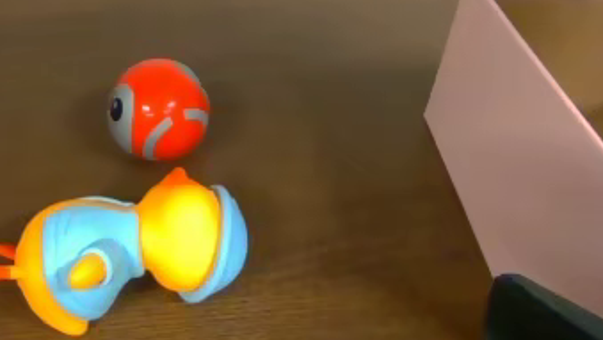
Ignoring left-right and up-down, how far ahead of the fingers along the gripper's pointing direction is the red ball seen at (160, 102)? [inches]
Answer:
around 8.2 inches
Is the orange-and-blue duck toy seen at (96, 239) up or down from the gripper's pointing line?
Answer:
down
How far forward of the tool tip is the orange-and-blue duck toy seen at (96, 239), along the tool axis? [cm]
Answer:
around 11.8 centimeters
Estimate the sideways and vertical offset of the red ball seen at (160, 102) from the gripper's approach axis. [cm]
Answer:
left: 3.0 centimeters, down: 6.3 centimeters
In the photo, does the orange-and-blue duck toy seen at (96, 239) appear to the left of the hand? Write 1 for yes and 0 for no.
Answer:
1
